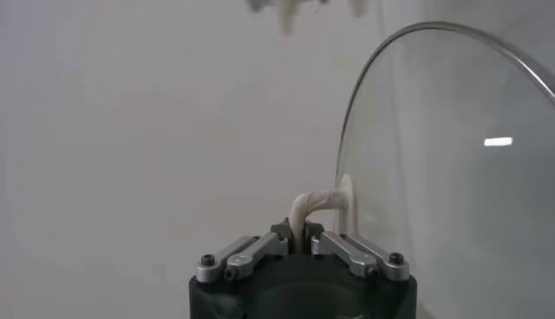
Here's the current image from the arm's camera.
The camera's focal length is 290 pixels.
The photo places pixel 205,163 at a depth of 0.571 meters.
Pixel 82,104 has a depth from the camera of 0.577 meters.
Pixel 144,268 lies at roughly 0.570 meters from the camera.
